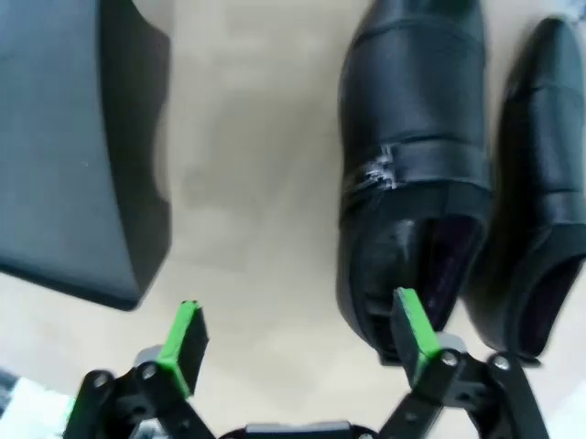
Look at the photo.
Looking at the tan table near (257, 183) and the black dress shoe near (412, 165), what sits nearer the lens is the black dress shoe.
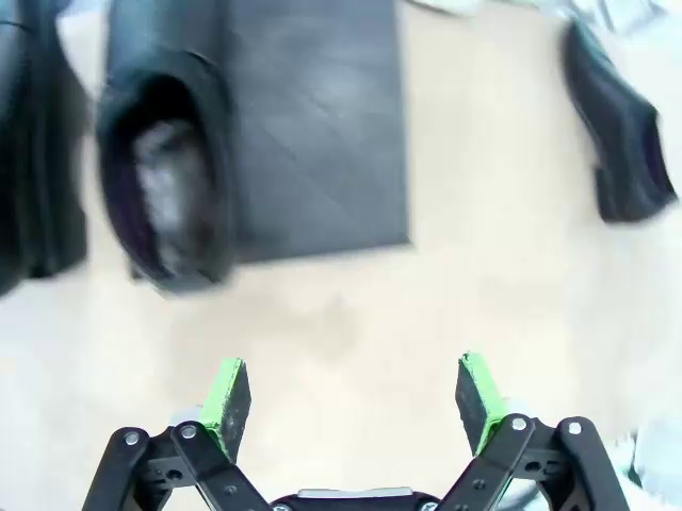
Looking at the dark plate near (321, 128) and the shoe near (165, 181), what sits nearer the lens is the shoe.
